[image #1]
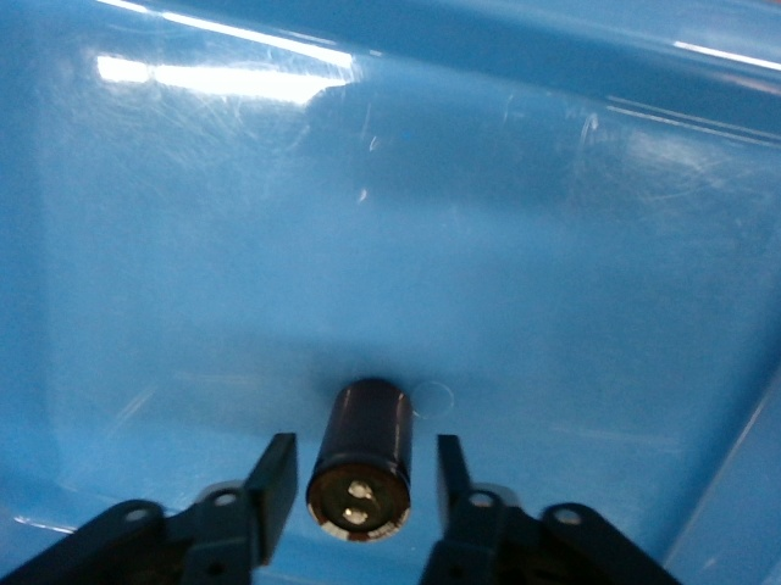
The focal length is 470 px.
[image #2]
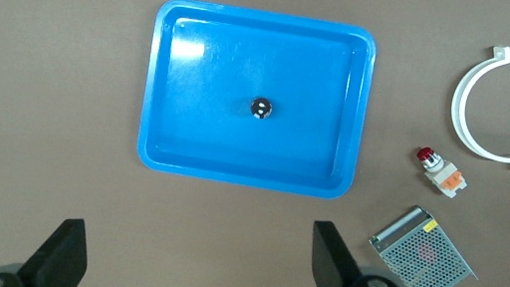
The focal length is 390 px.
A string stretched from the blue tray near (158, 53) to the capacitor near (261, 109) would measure 0.177 metres.
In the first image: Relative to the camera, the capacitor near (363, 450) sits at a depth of 0.133 metres.
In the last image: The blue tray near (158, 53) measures 0.335 metres across.
